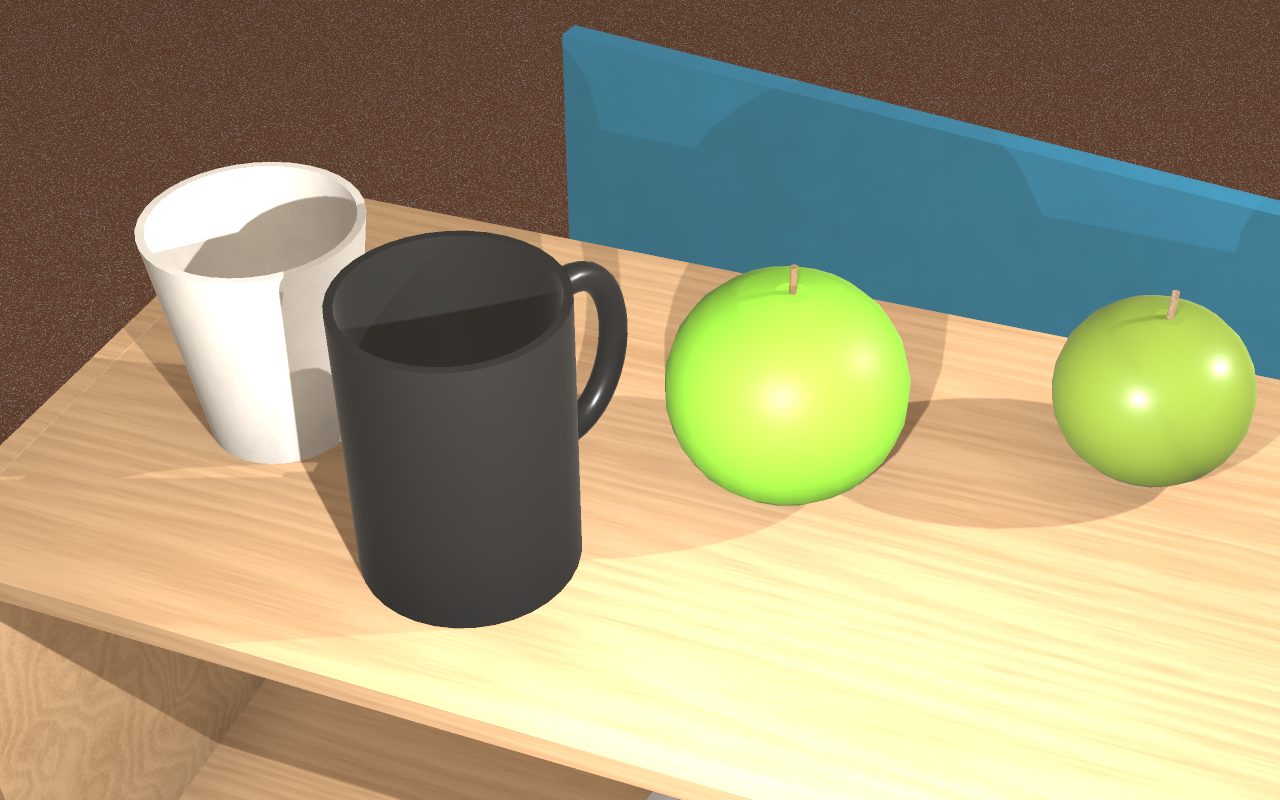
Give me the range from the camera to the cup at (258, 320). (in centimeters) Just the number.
54.0
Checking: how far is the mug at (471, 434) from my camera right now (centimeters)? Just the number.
47.8
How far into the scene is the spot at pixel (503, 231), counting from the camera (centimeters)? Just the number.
71.0
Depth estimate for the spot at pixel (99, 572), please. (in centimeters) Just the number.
54.6
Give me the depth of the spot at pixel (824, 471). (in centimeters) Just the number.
53.3
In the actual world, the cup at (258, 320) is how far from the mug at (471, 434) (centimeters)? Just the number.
10.5
